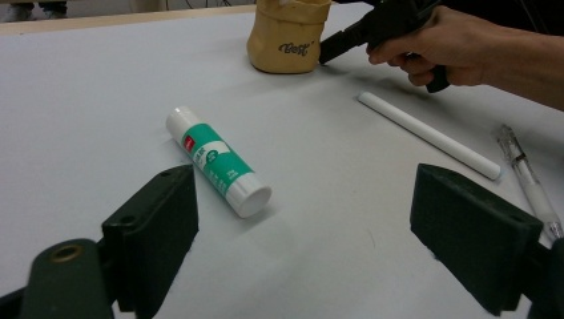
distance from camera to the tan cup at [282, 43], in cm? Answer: 29.3 centimeters
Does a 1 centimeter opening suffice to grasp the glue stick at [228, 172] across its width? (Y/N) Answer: N
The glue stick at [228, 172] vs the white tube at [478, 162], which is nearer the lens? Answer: The glue stick
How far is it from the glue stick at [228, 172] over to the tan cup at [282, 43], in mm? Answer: 174 millimeters
